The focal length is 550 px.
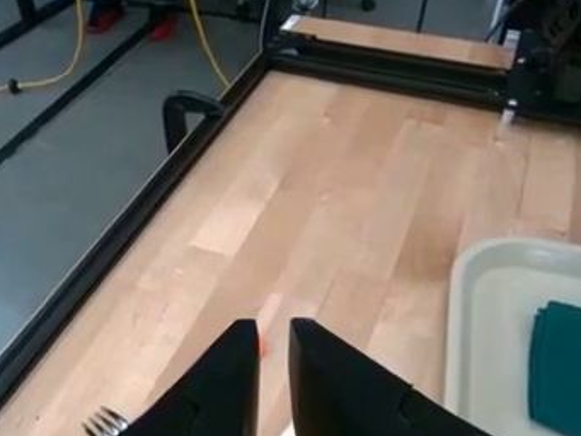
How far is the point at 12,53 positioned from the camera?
2.796 meters

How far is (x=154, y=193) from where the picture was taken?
0.576 meters

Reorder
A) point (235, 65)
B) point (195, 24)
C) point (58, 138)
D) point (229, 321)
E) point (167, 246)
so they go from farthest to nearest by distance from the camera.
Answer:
1. point (195, 24)
2. point (235, 65)
3. point (58, 138)
4. point (167, 246)
5. point (229, 321)

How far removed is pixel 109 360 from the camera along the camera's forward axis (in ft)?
1.425

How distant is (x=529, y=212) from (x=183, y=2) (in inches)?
115.37

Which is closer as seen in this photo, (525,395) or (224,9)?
(525,395)

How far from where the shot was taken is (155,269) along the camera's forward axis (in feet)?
1.672

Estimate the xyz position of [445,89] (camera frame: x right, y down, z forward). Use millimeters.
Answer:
(192, -162, 743)

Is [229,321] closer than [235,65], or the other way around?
[229,321]

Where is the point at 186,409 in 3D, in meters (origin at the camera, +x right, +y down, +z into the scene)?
(-0.013, 0.024, 0.067)

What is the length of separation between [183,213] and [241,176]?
0.278 ft

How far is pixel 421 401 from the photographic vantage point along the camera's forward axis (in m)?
0.073

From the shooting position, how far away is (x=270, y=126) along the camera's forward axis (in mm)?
692

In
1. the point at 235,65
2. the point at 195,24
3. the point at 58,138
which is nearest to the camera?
the point at 58,138

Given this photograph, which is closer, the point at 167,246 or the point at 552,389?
the point at 552,389

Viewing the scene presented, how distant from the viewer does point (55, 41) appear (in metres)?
2.900

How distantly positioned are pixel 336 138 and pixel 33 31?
2.916 metres

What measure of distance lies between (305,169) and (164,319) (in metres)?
0.251

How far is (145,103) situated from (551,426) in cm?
230.2

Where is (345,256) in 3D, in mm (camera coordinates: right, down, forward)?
(49, 37, 535)

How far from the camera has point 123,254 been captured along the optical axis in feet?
1.713

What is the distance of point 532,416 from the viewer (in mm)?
418

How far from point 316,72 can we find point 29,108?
204.3 centimetres
